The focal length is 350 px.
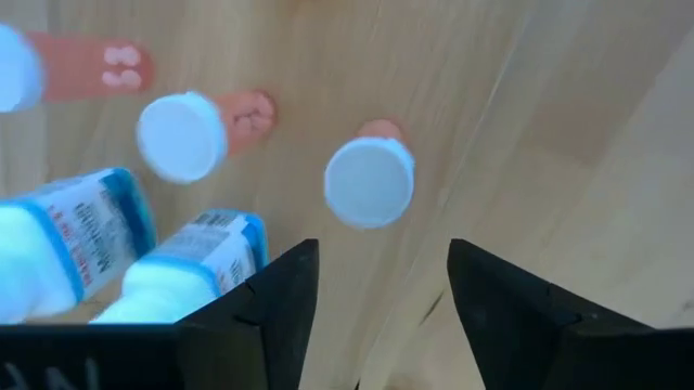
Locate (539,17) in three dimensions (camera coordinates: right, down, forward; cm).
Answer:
(9.4, -9.0, 17.3)

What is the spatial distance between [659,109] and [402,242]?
0.493 ft

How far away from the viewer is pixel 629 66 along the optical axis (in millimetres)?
175

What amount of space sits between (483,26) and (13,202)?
19.8 centimetres

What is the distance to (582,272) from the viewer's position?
8.60 inches

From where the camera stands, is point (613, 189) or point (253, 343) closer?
point (253, 343)

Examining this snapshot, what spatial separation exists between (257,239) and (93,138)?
103mm

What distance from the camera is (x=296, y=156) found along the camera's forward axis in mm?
171

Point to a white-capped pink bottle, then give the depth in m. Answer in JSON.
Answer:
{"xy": [369, 181], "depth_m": 0.105}

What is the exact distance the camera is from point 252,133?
0.142 m

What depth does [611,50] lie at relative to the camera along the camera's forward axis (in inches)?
6.84

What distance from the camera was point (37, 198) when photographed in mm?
141

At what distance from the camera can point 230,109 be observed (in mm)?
126

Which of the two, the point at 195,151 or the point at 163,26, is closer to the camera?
the point at 195,151

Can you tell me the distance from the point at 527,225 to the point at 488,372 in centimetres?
15.6

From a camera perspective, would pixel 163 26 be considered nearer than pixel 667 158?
Yes

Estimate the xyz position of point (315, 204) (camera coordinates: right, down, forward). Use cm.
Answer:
(-1.8, 0.3, 17.8)

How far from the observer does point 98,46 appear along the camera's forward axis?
0.515 feet
